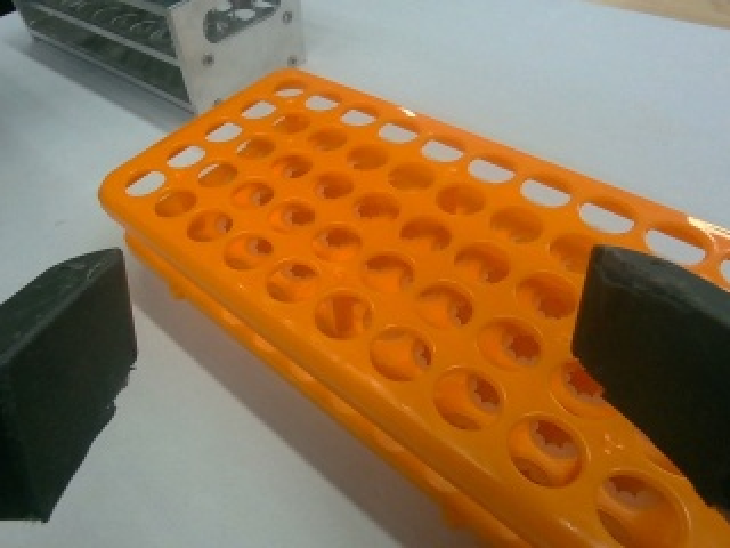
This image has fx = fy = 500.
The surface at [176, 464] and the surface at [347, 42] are 0.325 metres apart.
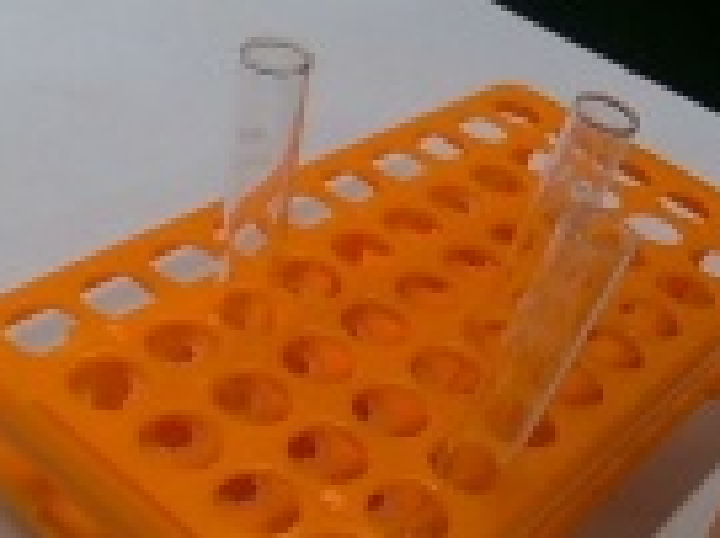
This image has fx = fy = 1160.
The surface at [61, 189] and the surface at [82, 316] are 0.138 metres apart.
